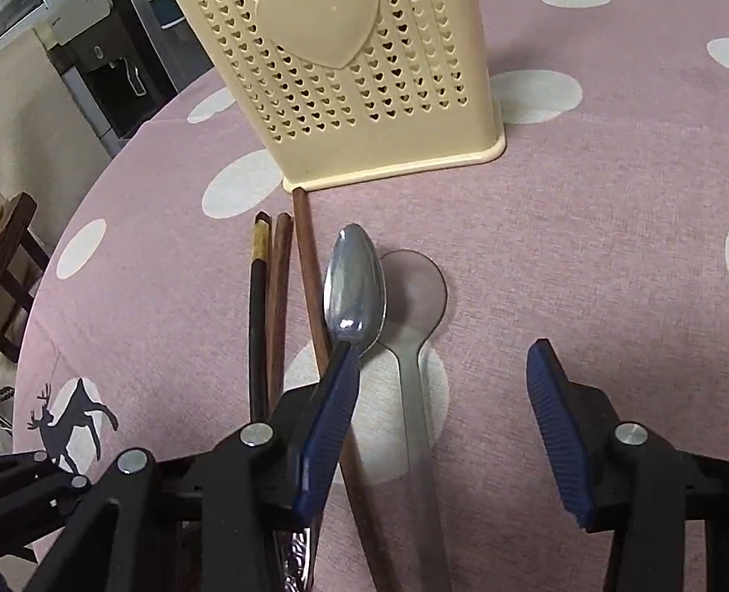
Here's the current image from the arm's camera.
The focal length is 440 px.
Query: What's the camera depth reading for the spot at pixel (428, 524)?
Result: The camera is 12.7 cm from the spot at pixel (428, 524).
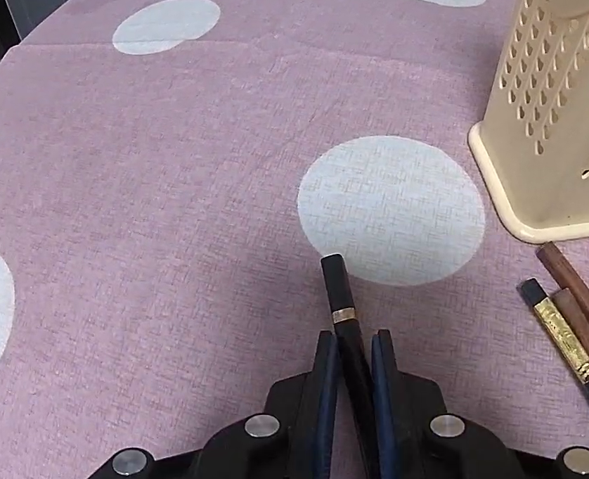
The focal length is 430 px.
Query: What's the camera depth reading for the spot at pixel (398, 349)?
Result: The camera is 12.7 cm from the spot at pixel (398, 349).
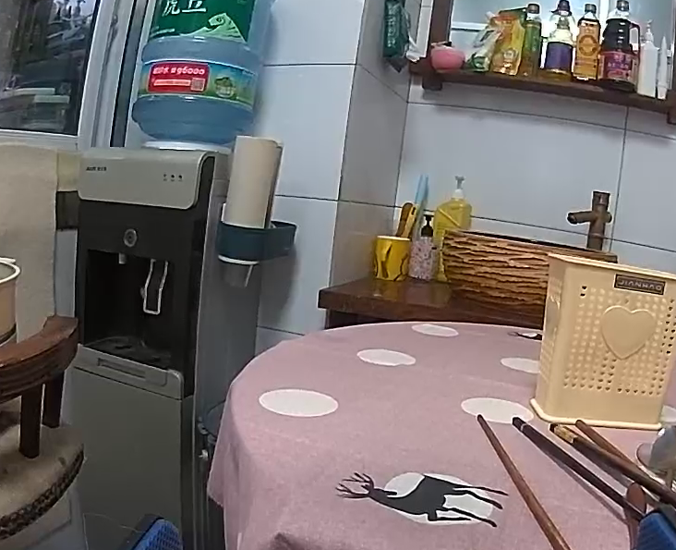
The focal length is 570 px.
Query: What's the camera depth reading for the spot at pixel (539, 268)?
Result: The camera is 101.0 cm from the spot at pixel (539, 268).
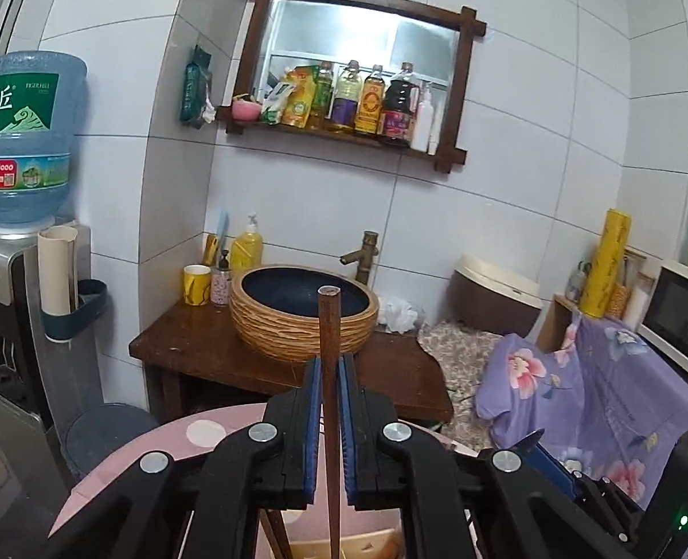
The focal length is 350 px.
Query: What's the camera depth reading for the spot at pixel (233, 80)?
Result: The camera is 94.3 cm from the spot at pixel (233, 80).
